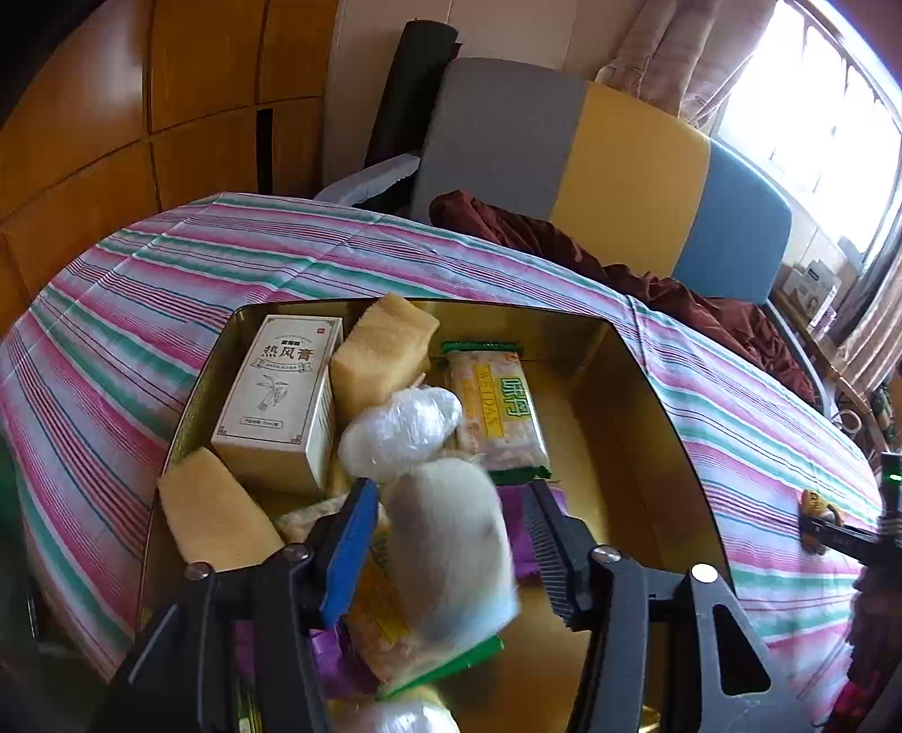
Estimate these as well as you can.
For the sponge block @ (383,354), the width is 43 millimetres.
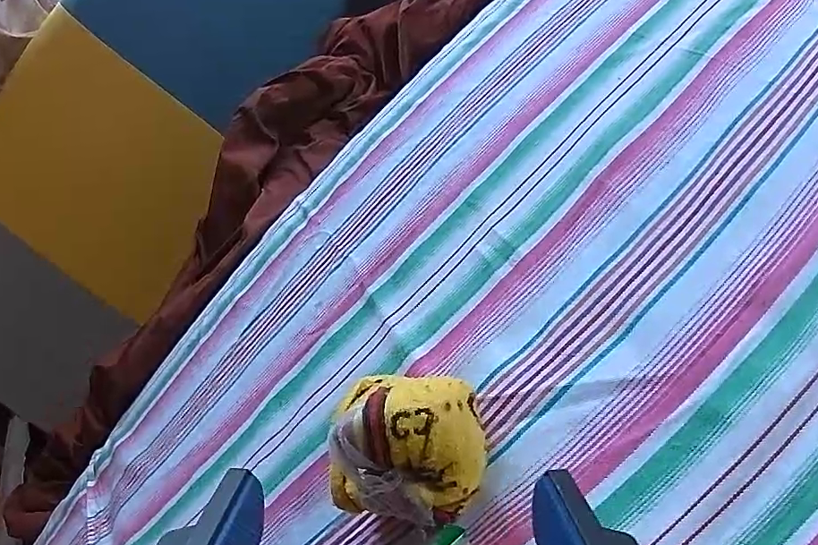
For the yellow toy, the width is 62 millimetres.
